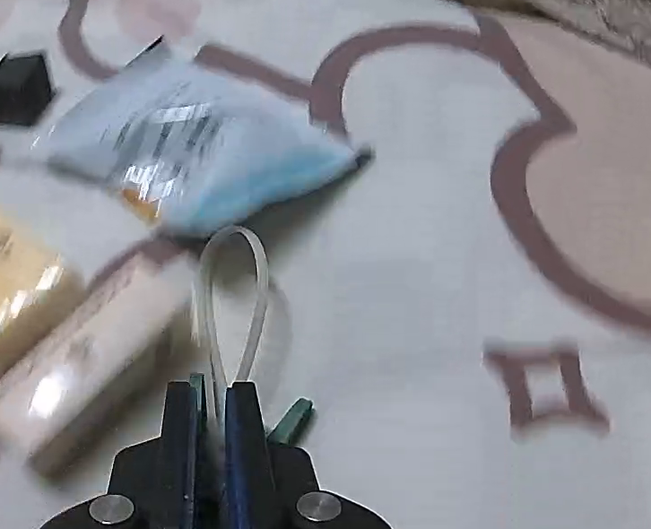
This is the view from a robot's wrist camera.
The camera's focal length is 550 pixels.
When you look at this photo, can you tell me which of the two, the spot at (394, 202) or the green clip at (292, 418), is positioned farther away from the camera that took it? The spot at (394, 202)
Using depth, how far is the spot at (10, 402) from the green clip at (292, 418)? Around 63 millimeters
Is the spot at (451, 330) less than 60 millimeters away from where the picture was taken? No
